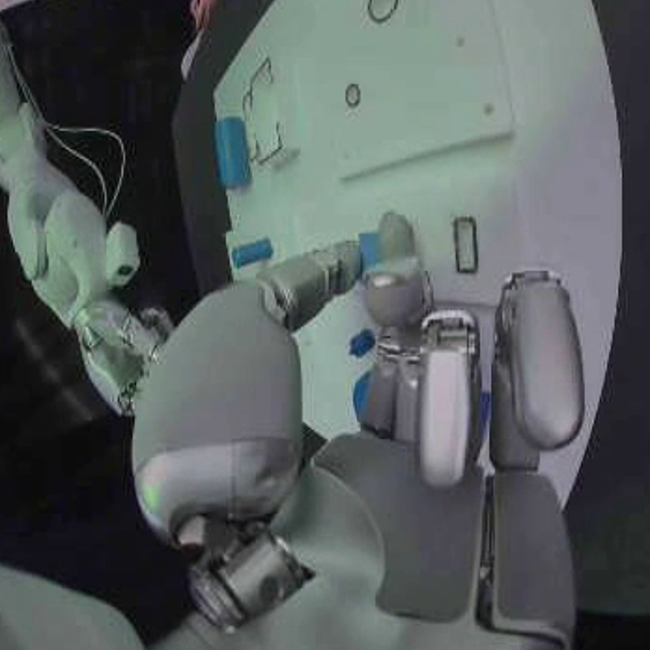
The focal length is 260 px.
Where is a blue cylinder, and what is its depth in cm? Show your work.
Pixel: (232, 148)
Endpoints: (229, 118), (234, 187)
Size in pixels = sqrt((234 - 229)^2 + (187 - 118)^2) = 69 px
Physical size: about 6.2 cm
Depth = focal length * physical size / size in pixels = 260 * 6.2 / 69 = 23.4 cm
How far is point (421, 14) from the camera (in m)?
0.104
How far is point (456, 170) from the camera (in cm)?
12.2
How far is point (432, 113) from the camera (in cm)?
11.8
